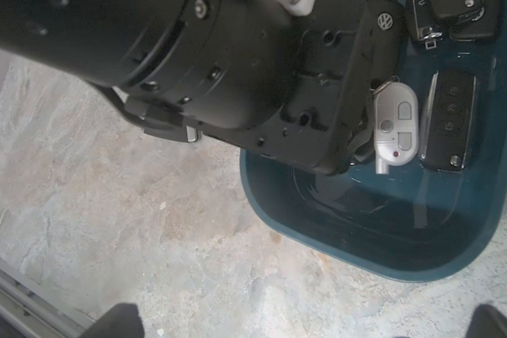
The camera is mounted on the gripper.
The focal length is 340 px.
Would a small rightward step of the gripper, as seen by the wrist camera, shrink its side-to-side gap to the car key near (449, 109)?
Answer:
yes
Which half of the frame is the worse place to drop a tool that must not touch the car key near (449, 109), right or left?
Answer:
right
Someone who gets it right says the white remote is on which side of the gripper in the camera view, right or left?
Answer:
right
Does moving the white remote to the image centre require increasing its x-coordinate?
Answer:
no
